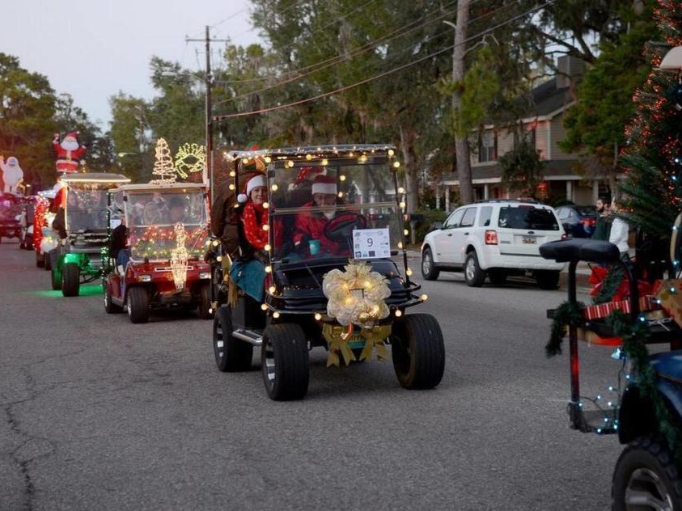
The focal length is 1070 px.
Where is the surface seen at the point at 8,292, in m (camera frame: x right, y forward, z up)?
(-7.38, 23.70, -0.82)

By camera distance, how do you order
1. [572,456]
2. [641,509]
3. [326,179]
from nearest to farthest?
[641,509]
[572,456]
[326,179]

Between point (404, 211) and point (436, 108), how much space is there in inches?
1490

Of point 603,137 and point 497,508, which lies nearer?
point 497,508

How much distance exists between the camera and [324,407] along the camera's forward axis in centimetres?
939

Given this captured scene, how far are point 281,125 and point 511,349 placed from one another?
45.0m

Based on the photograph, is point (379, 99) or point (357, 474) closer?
point (357, 474)

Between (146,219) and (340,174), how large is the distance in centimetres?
823

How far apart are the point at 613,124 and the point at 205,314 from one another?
21446 millimetres

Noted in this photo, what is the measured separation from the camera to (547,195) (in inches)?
2008

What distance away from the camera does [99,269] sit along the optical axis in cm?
2305

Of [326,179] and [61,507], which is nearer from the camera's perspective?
[61,507]

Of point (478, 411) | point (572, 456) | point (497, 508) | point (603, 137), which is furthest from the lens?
point (603, 137)

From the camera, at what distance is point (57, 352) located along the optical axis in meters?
13.5

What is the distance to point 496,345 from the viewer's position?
43.7 ft

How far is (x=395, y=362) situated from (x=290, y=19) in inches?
2021

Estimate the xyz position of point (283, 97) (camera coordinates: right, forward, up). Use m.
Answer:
(-3.12, 58.06, 8.60)

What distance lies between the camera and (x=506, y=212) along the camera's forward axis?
2287 centimetres

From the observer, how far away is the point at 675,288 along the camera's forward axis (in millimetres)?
5418

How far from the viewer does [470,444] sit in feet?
25.5

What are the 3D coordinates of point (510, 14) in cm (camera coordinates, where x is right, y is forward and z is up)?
(615, 3870, 872)

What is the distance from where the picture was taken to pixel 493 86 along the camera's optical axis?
34668mm

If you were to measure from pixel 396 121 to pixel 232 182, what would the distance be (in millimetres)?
37649
